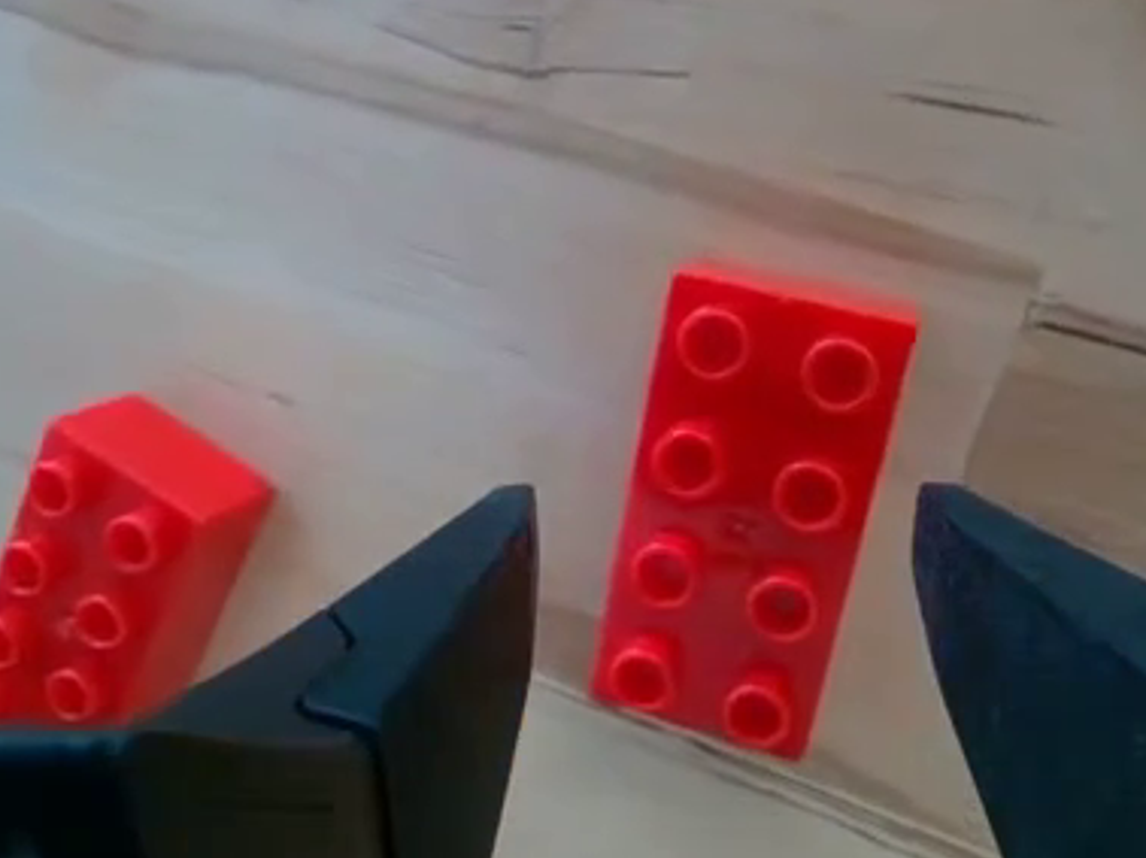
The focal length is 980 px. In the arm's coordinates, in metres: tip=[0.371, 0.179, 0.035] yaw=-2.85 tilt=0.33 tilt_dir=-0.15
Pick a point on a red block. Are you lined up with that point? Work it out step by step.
Red block: at (753, 507)
Going straight down, the gripper lands at: (767, 469)
Gap right in the picture ≈ -0.002 m
Gap up in the picture ≈ -0.006 m
Picture right, in the arm's axes = (cos(yaw), sin(yaw)) = (cos(-2.85), sin(-2.85)) = (-0.958, -0.287)
Picture up, in the arm's axes = (-sin(yaw), cos(yaw)) = (0.287, -0.958)
Move = gap right · picture right + gap up · picture up = -0.002 · (-0.958, -0.287) + (-0.006) · (0.287, -0.958) = (0.000, 0.006) m
New position = tip + move = (0.371, 0.179) + (0.000, 0.006) = (0.371, 0.185) m
Length of the move = √(0.000² + 0.006²) = 0.006 m
Lined up (within 0.02 m)? 0.006 < 0.02, so yes
